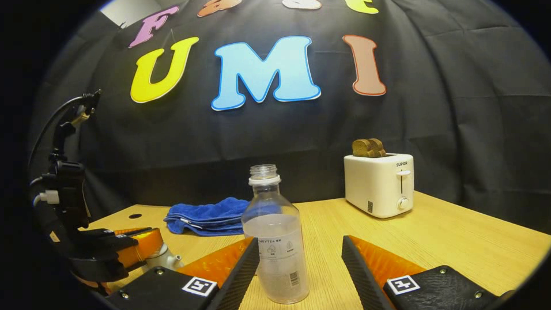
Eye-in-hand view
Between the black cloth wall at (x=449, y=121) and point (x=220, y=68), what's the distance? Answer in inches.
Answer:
39.0
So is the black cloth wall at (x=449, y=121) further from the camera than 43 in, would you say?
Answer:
no
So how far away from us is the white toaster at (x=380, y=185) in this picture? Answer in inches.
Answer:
14.1
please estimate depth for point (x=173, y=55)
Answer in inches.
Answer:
23.8
